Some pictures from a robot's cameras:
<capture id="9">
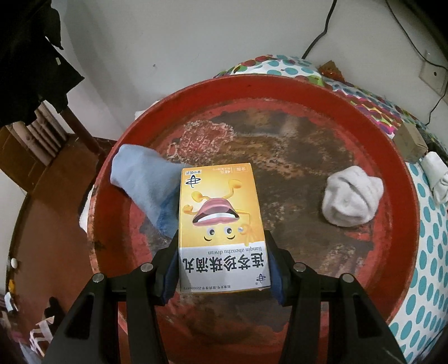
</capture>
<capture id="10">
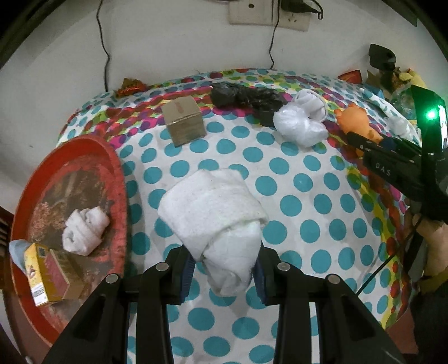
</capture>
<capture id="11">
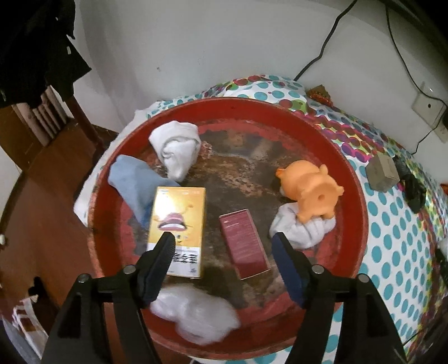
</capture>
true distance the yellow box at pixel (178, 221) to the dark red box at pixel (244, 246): 6 centimeters
